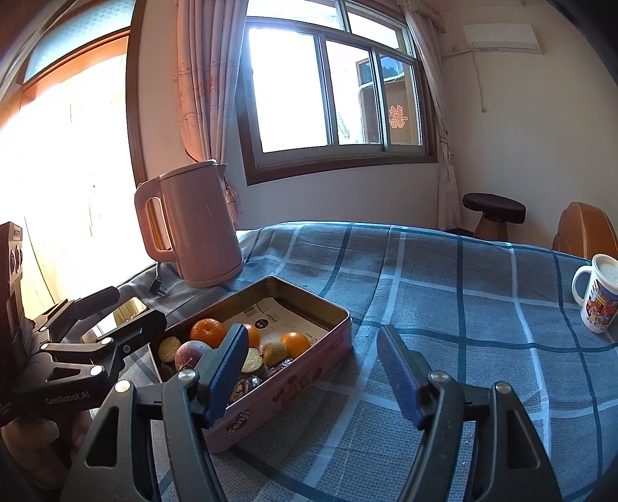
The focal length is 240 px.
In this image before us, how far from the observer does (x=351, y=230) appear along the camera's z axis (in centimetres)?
44.0

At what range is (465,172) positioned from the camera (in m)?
1.926

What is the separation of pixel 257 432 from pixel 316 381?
0.081 meters

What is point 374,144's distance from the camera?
1.569 metres

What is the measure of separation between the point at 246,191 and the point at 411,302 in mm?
1036

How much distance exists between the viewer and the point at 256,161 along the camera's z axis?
1.147m

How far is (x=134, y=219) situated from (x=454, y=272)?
131.1 cm

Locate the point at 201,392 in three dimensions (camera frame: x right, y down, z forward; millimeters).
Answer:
(-39, 45, 69)

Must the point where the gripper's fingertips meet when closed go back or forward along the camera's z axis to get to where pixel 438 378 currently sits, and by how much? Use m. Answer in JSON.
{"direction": "back", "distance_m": 0.058}

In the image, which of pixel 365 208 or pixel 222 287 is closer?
pixel 222 287

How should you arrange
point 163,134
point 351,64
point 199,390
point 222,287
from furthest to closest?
1. point 351,64
2. point 163,134
3. point 222,287
4. point 199,390

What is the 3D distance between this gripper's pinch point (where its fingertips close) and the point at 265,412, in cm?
11.3

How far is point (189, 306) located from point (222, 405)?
324 millimetres

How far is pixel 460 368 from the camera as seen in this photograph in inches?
7.90

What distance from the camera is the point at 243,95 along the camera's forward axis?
3.042 feet

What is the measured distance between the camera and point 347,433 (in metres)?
0.163

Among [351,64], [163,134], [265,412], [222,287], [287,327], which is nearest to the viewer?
[265,412]

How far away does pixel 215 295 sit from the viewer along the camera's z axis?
1.266 ft

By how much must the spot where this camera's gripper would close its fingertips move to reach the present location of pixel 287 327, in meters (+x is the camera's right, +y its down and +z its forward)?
(-0.033, 0.044, 0.172)

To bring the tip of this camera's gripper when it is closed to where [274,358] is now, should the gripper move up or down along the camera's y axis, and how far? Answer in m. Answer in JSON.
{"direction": "down", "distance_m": 0.054}

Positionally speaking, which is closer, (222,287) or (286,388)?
(286,388)

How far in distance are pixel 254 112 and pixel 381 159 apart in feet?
3.160

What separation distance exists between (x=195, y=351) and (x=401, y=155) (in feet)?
6.490

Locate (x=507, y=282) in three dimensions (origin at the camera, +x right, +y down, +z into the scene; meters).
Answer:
(0.315, 0.027, 0.284)

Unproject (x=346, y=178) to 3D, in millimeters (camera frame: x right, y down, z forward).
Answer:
(222, -561, 1435)

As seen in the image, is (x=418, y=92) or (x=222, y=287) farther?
(x=418, y=92)

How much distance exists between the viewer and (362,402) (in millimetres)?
190
